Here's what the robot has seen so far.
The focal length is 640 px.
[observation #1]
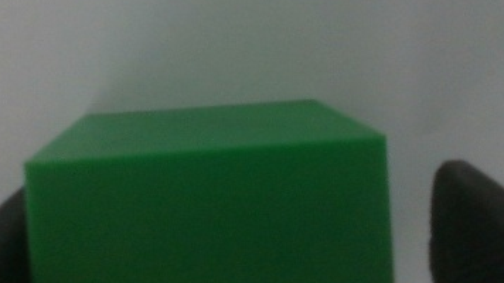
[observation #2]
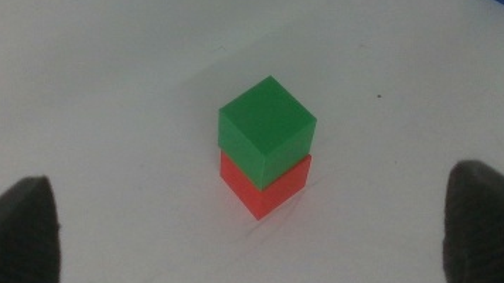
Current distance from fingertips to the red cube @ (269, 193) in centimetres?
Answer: 37 cm in a straight line.
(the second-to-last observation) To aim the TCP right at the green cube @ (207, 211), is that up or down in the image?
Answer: Up, toward the green cube @ (207, 211).
